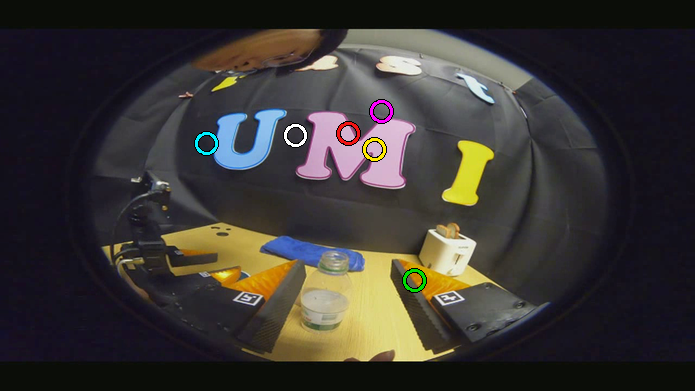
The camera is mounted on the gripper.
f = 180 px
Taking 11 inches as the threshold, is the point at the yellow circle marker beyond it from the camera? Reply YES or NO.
YES
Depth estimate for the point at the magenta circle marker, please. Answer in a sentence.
It's 23.6 inches away.
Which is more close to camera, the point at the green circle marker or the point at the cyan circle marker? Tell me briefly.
Looks like the point at the green circle marker.
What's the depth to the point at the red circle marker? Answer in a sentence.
It's roughly 24.5 inches from the lens.
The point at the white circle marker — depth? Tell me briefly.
25.1 inches from the camera.
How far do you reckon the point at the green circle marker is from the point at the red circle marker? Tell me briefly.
roughly 25.6 inches
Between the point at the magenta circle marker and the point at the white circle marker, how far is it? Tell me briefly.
14.4 inches
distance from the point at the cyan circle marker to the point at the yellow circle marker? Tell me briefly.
Best guess: 29.8 inches.
